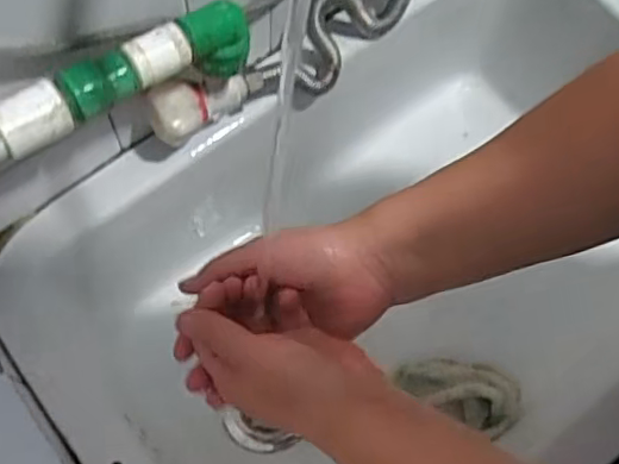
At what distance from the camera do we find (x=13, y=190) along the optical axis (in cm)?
51.2

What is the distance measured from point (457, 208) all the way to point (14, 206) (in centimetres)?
33.0

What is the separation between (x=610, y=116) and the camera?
37.4cm

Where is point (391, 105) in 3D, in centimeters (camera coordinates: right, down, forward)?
(8.3, -13.1, 75.6)

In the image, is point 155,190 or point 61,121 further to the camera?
point 155,190

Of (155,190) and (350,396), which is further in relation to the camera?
(155,190)

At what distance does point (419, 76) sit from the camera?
2.446 feet

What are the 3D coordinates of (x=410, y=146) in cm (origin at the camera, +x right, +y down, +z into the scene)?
(10.9, -9.1, 79.1)

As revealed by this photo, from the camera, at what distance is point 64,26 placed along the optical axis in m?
0.431

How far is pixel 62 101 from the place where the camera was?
0.408 m

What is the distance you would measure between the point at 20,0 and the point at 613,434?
469 millimetres

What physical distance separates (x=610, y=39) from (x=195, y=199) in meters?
0.453

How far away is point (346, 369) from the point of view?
14.72 inches

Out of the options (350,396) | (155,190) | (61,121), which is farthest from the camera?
(155,190)

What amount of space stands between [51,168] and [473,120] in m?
0.463

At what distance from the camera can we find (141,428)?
51.1cm

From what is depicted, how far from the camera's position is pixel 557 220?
15.23 inches

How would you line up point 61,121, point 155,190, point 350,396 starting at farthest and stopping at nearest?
point 155,190
point 61,121
point 350,396

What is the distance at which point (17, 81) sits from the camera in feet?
1.376

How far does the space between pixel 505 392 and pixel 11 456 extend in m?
0.414

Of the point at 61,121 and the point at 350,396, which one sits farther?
the point at 61,121

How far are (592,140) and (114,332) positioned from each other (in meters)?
0.483

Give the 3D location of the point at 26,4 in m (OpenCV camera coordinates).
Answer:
(-0.159, -0.127, 0.396)
